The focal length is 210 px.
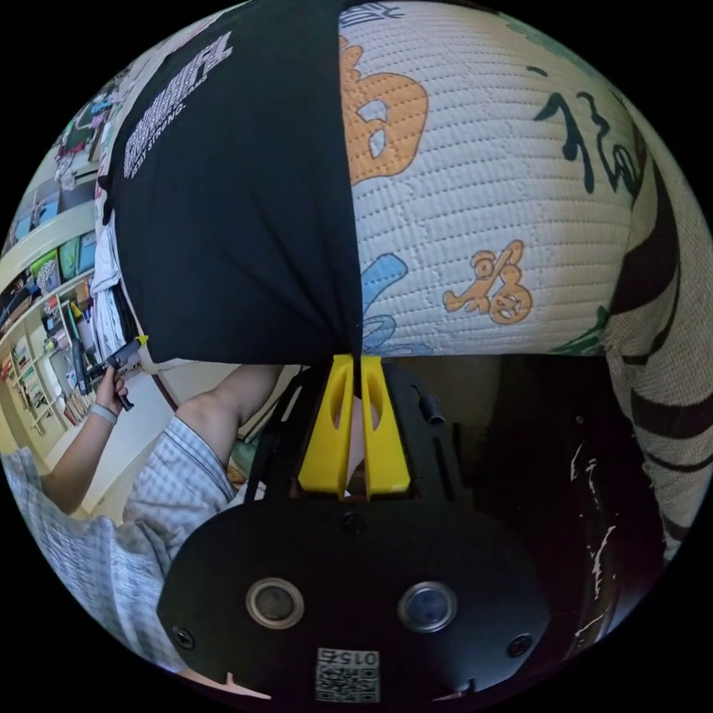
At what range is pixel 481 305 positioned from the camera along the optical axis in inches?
4.76

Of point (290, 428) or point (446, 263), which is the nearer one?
point (290, 428)

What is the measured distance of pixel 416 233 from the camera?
0.110 m

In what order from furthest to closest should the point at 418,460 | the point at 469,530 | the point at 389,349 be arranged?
the point at 389,349
the point at 418,460
the point at 469,530

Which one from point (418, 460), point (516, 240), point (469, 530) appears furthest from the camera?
point (516, 240)

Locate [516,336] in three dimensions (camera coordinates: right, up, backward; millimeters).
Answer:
(116, 15, -126)

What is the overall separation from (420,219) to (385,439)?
11.8 cm

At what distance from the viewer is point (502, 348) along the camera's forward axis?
0.140 meters

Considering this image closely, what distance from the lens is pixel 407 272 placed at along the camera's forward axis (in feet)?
0.407

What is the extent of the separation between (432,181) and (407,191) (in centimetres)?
1.6

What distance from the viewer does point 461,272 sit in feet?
0.370

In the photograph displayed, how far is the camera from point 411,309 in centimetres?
13.7

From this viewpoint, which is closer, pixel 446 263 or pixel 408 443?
pixel 408 443

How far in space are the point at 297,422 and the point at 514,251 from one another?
0.147 m

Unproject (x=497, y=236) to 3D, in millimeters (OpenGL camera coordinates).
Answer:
(81, 70, -94)

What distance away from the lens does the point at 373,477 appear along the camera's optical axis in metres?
0.060

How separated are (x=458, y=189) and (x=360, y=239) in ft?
0.219

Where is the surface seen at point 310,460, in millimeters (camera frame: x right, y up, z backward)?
(-15, -35, -64)

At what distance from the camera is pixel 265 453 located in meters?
0.066

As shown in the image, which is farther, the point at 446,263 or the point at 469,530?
the point at 446,263

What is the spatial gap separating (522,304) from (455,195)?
0.262ft

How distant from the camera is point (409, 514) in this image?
4.5 cm
